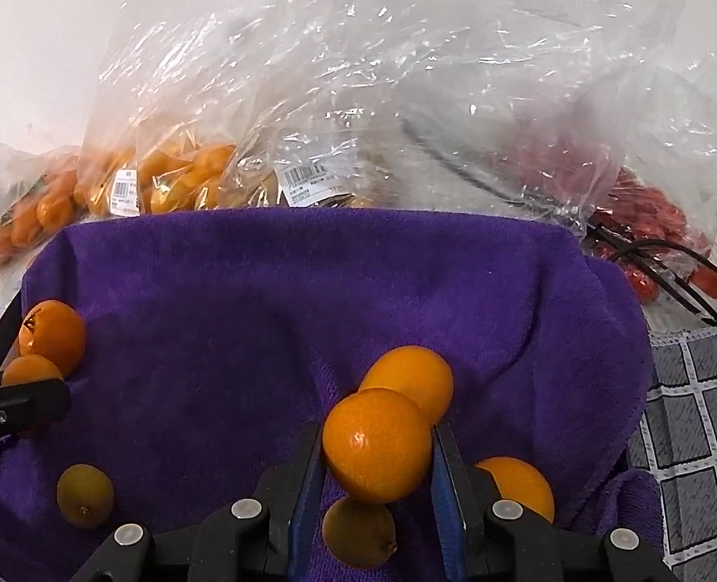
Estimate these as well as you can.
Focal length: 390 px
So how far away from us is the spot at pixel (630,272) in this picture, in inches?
7.1 in

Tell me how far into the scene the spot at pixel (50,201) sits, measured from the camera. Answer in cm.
28.7 cm

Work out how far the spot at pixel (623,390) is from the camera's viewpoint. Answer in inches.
4.5 in

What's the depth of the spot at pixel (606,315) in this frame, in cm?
13.8 cm

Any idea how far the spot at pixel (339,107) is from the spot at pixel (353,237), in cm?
7.3 cm

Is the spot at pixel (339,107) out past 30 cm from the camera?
no

